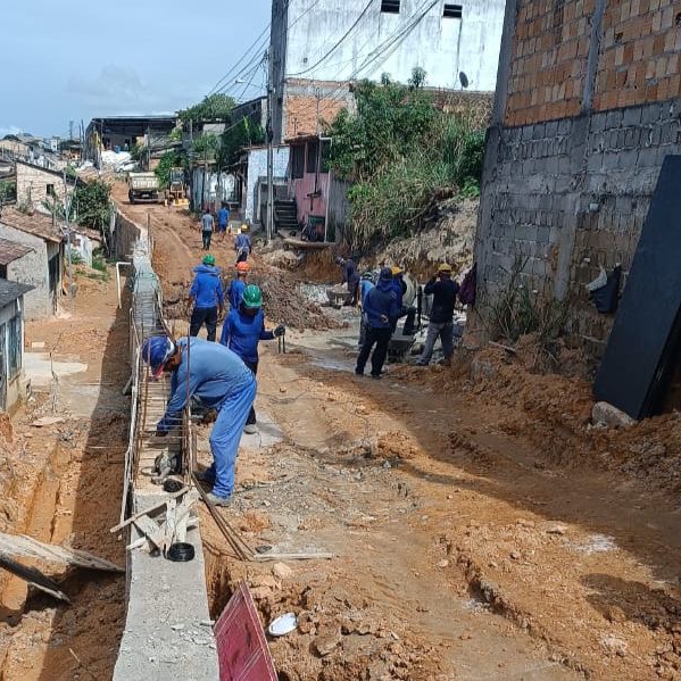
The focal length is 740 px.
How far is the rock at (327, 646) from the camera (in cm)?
421.1
